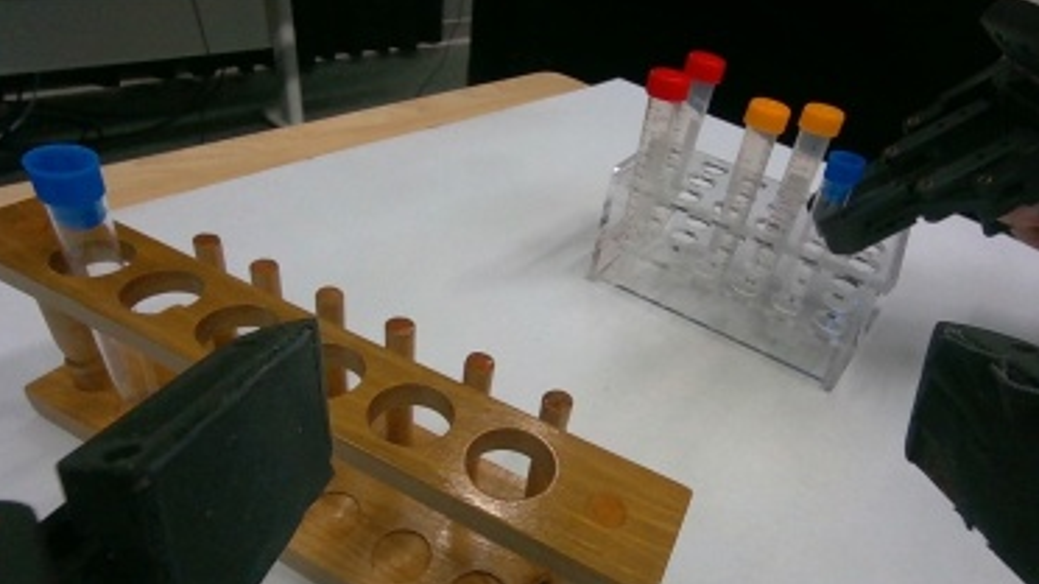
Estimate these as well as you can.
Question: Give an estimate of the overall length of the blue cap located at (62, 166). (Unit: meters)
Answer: 0.022 meters.

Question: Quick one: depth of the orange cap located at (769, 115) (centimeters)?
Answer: 30.7 centimeters.

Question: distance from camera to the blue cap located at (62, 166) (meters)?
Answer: 0.166 meters.

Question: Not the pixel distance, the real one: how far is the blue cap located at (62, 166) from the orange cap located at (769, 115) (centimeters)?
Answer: 28.8 centimeters.

